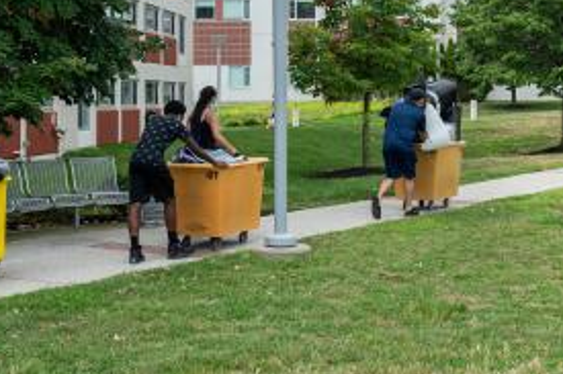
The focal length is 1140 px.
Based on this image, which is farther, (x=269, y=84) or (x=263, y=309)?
(x=269, y=84)

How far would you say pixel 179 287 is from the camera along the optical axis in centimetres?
1012

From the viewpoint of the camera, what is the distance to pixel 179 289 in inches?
395

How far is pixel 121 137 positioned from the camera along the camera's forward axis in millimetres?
38480

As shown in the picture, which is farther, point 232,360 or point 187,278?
point 187,278

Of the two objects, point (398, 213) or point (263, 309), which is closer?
point (263, 309)

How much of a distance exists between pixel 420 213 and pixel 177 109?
5.14 meters

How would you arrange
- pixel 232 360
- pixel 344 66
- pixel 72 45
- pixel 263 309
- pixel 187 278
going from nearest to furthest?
pixel 232 360 → pixel 263 309 → pixel 187 278 → pixel 72 45 → pixel 344 66

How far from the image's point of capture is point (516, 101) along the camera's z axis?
6144 cm

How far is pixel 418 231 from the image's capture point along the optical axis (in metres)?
13.8

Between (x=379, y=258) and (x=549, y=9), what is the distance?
895 inches

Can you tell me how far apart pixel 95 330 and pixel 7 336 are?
1.97ft

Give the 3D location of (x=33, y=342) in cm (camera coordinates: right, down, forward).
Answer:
(-167, 104, 795)

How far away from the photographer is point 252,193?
43.0 ft

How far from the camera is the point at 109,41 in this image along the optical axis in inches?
601

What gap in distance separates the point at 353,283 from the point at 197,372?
355 centimetres

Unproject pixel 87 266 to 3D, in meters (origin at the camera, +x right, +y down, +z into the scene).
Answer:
(-1.94, 0.79, 11.71)

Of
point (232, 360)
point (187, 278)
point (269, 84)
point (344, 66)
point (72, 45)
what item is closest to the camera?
point (232, 360)

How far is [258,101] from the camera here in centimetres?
6522

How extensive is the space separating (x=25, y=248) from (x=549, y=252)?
19.3ft

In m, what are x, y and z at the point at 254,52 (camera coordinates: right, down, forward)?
(-1.53, -7.79, 65.60)

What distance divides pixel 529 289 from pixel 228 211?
3.92 metres

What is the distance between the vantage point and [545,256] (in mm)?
11742
